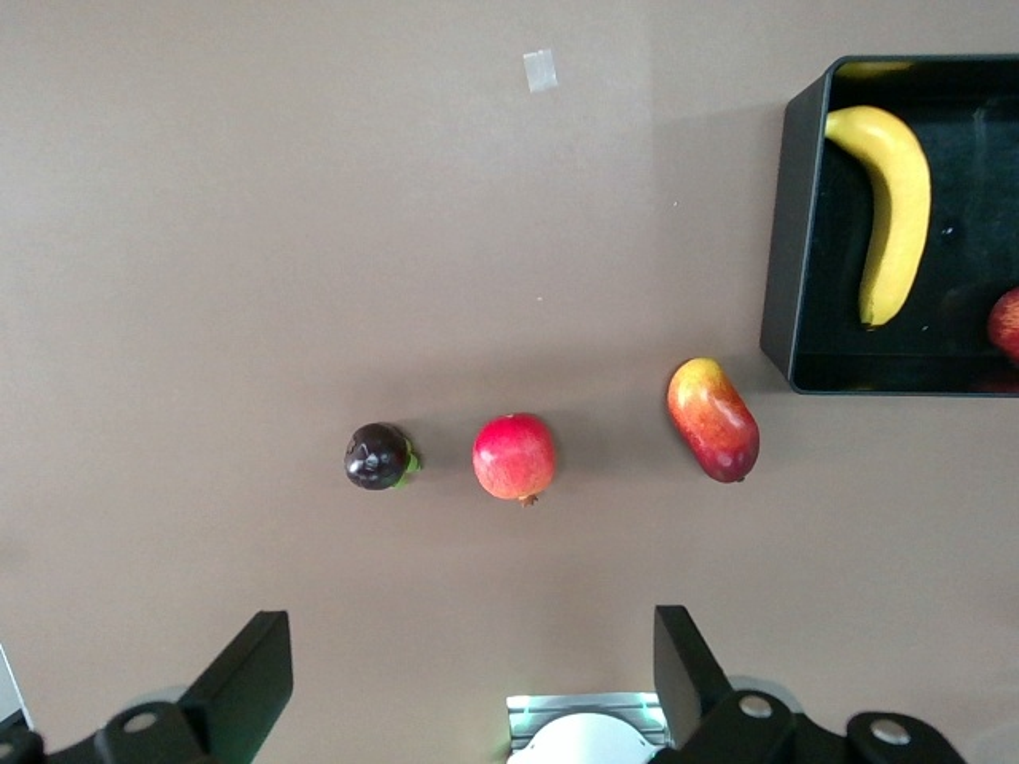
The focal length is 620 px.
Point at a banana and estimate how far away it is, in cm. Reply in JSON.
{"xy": [871, 134], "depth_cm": 49.0}
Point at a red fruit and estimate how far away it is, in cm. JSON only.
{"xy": [515, 452], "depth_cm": 54.4}
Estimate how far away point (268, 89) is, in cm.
53.1
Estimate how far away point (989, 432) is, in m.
0.584
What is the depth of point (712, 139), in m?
0.526
